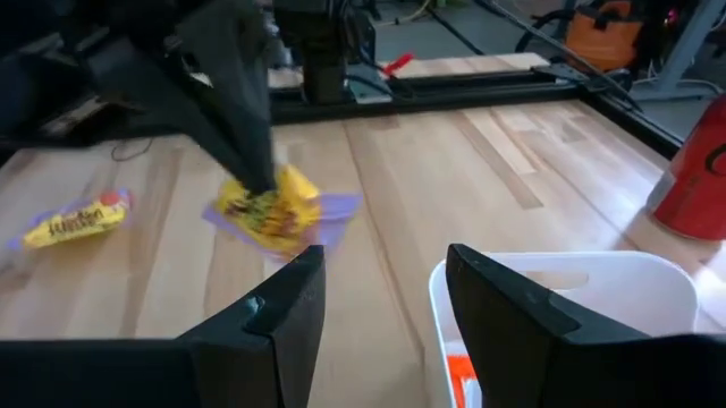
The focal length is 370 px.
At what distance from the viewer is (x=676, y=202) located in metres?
0.311

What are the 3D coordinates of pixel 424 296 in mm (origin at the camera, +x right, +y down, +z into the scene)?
(47, 70, 274)

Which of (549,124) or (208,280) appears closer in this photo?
(208,280)

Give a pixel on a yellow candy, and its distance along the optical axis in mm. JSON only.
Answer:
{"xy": [273, 212], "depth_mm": 186}

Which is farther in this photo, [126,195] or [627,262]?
[126,195]

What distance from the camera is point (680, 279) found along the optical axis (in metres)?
0.191

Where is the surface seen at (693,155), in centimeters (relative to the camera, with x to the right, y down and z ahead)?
(26.4, -3.7, 29.1)

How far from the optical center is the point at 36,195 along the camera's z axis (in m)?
0.357

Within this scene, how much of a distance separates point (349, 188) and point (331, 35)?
0.175 m

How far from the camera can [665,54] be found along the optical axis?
2.491 meters

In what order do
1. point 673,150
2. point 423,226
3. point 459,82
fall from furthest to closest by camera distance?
1. point 459,82
2. point 673,150
3. point 423,226

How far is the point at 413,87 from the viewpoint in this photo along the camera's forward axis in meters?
0.507

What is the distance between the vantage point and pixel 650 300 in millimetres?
203

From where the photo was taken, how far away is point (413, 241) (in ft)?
1.036

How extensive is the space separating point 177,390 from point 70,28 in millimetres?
165

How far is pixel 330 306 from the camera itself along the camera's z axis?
26.7 centimetres

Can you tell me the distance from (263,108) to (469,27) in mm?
3556

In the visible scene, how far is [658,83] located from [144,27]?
3.086 m
